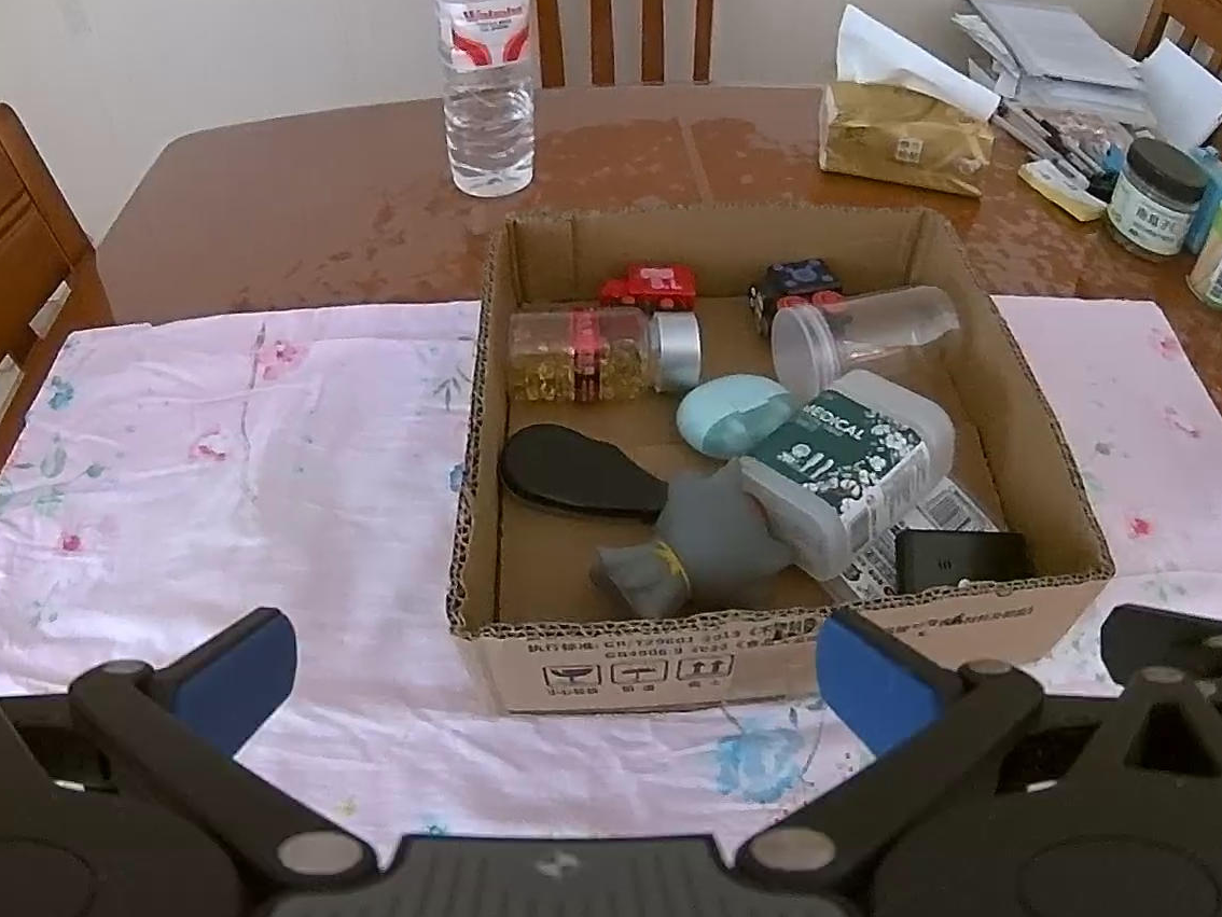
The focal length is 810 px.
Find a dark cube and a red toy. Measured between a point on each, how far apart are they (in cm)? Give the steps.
Dark cube: at (794, 282), depth ≈ 41.7 cm
Red toy: at (649, 286), depth ≈ 41.9 cm
Difference in the image plane ≈ 8.0 cm
Depth difference = 41.9 - 41.7 = 0.2 cm
Straight-line distance = √(difference in the image plane² + depth difference²) = √(8.0² + 0.2²) = 8.0 cm
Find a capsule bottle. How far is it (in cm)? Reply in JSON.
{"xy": [598, 356], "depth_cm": 37.0}
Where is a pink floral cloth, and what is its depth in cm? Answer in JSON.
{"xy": [220, 458], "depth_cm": 40.5}
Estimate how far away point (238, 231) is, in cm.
55.5
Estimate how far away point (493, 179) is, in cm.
55.1
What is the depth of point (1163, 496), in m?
0.35
